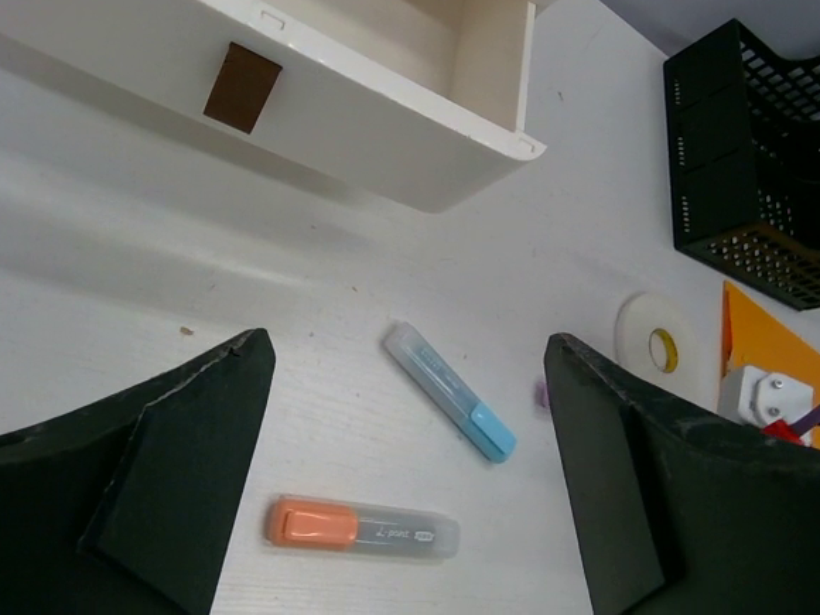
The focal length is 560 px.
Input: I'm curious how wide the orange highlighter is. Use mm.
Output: 25
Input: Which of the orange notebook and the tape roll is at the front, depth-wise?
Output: tape roll
